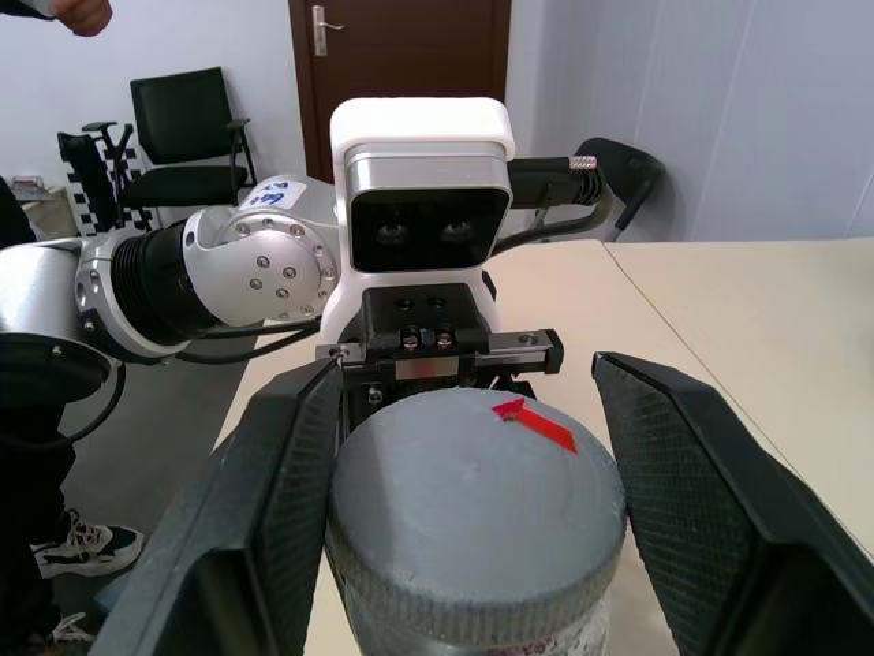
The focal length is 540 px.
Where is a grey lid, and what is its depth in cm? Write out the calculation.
Pixel: (478, 533)
Edge pixels: (330, 503), (623, 531)
Size in the image = √((623 − 330)² + (531 − 503)²) = 294 px
Actual size ≈ 4.3 cm
Depth = focal length × actual size / size in the image = 540 × 4.3 / 294 = 7.9 cm
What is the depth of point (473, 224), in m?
0.153
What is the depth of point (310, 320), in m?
0.287
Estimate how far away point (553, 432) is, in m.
0.091
